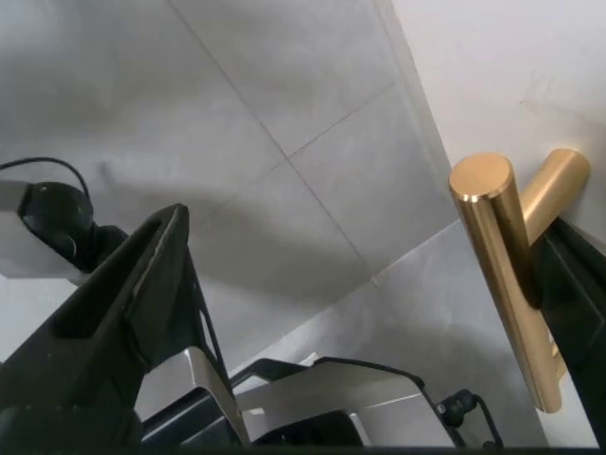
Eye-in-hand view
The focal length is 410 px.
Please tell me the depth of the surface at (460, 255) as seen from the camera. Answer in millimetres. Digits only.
825

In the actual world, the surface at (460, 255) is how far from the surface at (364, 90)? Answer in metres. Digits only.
0.408

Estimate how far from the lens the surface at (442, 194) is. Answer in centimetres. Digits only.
79.8

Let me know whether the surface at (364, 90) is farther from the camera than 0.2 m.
Yes.

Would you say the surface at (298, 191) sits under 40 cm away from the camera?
No.

